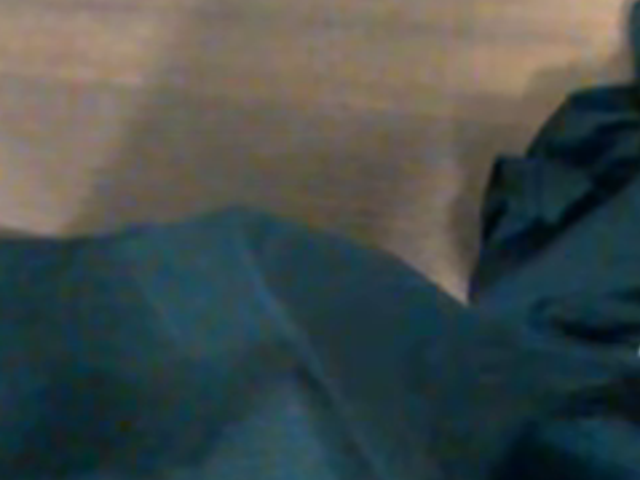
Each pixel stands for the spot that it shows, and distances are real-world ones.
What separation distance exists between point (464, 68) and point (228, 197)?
122mm

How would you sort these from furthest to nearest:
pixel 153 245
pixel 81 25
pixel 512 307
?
1. pixel 81 25
2. pixel 153 245
3. pixel 512 307

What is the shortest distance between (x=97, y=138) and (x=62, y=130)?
19 mm

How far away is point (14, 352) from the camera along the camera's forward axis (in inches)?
16.84

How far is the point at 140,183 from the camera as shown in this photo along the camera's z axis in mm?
425

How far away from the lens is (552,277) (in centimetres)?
31.8

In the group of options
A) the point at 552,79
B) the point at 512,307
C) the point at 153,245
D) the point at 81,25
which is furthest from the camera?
the point at 81,25

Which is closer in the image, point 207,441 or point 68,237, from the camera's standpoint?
point 207,441

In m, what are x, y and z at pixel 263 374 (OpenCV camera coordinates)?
(-0.021, 0.055, 0.372)

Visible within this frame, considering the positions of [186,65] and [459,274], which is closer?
[459,274]

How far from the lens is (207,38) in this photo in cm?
42.3

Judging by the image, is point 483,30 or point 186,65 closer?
point 483,30

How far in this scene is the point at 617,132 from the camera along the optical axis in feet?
1.05

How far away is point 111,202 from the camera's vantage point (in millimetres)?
429

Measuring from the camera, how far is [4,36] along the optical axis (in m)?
0.46

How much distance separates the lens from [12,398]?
0.42 metres

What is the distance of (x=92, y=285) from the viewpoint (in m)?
0.42

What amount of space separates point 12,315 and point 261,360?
0.430ft

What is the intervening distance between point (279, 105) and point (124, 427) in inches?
6.16

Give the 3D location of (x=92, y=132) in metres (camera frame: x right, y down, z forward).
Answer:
(-0.105, -0.051, 0.437)

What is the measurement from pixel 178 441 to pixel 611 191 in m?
0.21

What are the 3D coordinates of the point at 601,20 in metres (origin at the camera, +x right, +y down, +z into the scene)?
(0.123, -0.096, 0.363)

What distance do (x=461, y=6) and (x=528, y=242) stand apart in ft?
0.40
